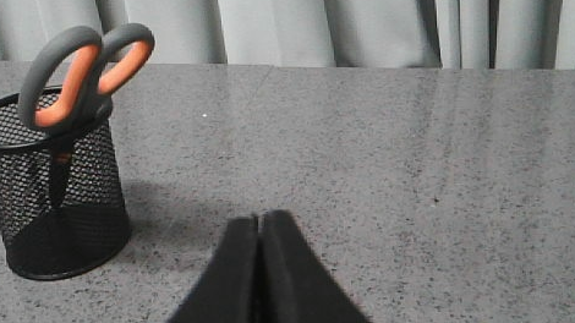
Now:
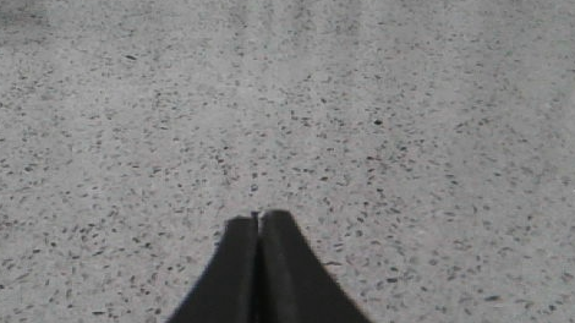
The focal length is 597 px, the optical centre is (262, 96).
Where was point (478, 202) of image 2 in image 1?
out of view
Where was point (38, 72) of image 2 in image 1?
hidden
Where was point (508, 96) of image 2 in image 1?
out of view
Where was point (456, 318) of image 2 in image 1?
out of view
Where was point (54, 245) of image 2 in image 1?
out of view
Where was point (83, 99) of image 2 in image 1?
out of view
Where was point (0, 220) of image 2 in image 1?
out of view
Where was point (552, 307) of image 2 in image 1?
out of view
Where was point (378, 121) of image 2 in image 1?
out of view
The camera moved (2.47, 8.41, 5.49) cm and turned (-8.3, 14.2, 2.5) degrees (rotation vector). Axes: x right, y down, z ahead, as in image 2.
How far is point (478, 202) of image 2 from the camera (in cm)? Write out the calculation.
Match in image 1: out of view, so can't triangulate
Estimated depth ≈ 21.1 cm
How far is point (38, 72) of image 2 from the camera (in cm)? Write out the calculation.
Match in image 1: hidden, so can't triangulate
Estimated depth ≈ 28.8 cm
